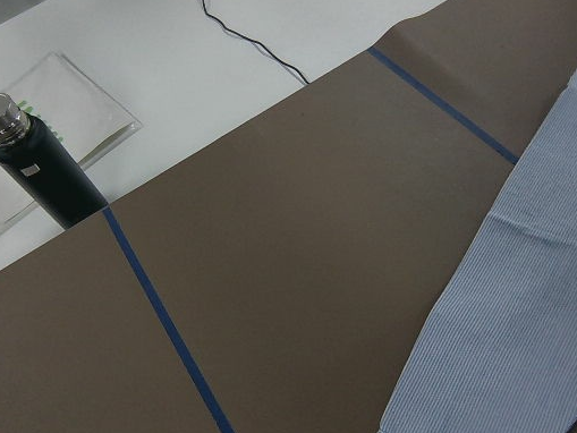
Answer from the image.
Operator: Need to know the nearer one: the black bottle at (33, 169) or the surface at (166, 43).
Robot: the black bottle at (33, 169)
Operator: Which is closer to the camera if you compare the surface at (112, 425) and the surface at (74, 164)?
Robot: the surface at (112, 425)
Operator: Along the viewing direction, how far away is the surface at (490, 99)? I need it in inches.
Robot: 24.7 in
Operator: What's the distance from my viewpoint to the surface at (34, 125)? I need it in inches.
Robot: 23.9 in
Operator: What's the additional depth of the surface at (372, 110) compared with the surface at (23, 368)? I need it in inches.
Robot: 4.4 in
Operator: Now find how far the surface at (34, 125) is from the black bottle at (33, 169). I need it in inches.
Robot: 2.0 in
